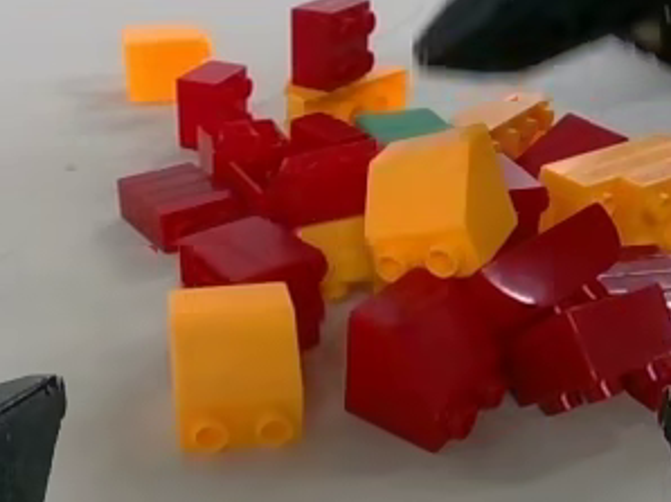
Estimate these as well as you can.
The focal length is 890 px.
Q1. If a laser pointer's dot moved from the green block at (395, 122) to the yellow-orange brick at (235, 332) on a screen displaying this picture, would it travel right or left?
A1. left

Q2. If the picture were rotated 90 degrees clockwise, would the yellow-orange brick at (235, 332) appear below or above the green block at (395, 122)?
A2. above

